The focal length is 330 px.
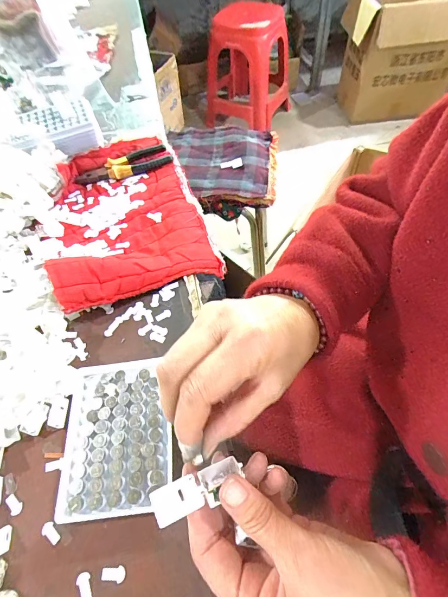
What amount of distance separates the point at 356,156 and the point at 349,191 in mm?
626

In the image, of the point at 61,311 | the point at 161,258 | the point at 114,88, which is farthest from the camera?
the point at 114,88

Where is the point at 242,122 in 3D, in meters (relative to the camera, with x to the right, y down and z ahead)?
(0.103, -0.972, 1.810)

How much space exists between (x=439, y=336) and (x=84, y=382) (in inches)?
12.14

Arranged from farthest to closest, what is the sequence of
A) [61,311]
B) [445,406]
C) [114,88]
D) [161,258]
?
1. [114,88]
2. [161,258]
3. [61,311]
4. [445,406]

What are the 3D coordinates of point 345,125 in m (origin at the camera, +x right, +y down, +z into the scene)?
(0.673, -0.958, 1.812)

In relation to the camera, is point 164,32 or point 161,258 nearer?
point 161,258

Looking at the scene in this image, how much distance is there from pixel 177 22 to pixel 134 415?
251.3 cm

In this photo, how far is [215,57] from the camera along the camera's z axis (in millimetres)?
1792

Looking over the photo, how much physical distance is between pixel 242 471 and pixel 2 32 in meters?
0.95

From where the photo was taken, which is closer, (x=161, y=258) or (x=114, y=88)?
(x=161, y=258)

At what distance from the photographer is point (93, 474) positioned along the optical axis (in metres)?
0.28

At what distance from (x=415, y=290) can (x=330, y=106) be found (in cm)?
217.2

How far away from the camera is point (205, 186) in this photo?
84.7cm

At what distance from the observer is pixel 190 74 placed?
213.0cm

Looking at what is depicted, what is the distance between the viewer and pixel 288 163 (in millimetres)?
1707

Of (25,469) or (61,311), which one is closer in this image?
(25,469)

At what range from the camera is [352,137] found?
178.5cm

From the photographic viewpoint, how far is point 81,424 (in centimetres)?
30.2

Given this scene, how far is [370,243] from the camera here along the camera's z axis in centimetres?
25.5

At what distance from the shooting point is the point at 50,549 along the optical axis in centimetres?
25.6

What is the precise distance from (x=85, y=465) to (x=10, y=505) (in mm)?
67

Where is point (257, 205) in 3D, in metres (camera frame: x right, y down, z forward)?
(0.085, -0.237, 0.832)
